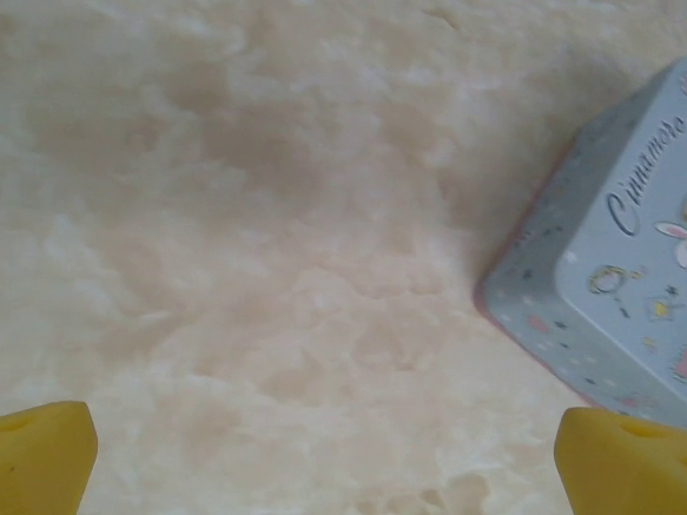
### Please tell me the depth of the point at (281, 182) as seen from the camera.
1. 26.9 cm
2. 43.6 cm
1

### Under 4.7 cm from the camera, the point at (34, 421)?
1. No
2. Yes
1

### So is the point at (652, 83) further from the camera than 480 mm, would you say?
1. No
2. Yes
1

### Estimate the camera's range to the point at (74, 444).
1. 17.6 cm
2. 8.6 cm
2

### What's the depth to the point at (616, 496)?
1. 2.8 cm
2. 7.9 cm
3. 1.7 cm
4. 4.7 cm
2

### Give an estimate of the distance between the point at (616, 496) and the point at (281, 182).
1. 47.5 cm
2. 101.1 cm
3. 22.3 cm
3

